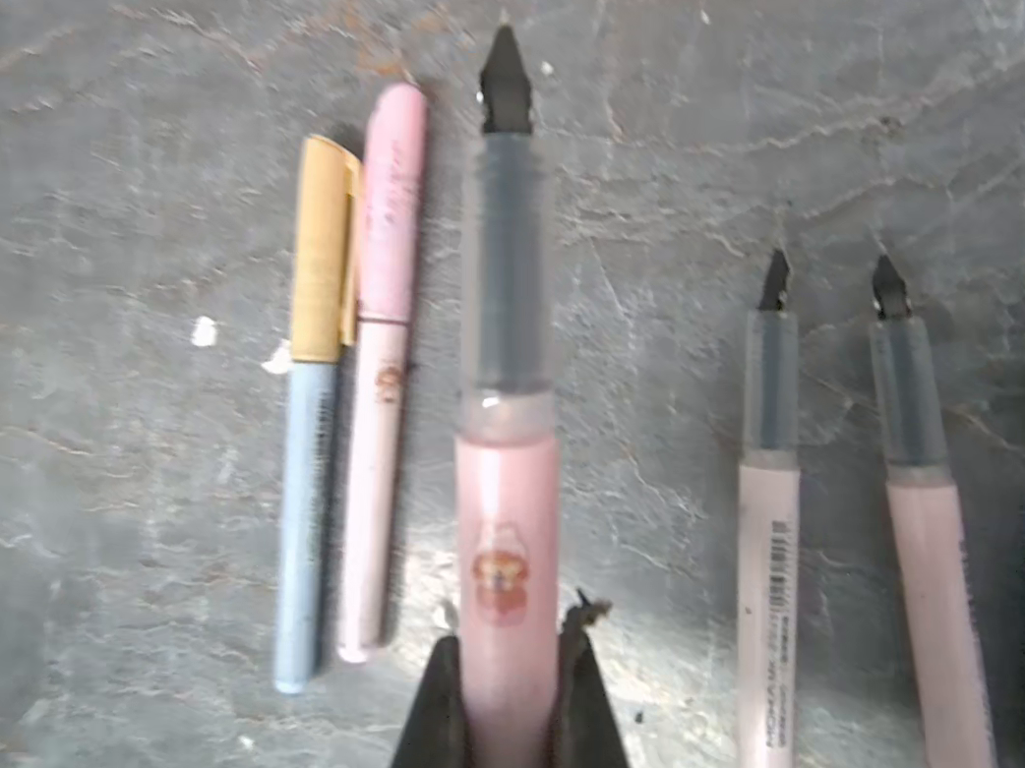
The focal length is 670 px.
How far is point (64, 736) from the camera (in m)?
0.213
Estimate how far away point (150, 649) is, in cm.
20.5
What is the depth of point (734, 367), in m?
0.154
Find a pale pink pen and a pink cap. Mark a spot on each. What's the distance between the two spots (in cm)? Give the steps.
Pale pink pen: at (769, 437), depth ≈ 14.4 cm
Pink cap: at (395, 130), depth ≈ 17.9 cm
Gap in the image plane ≈ 11.1 cm
Depth gap = 17.9 − 14.4 = 3.5 cm
Straight-line distance = √(gap in the image plane² + depth gap²) = √(11.1² + 3.5²) = 11.6 cm
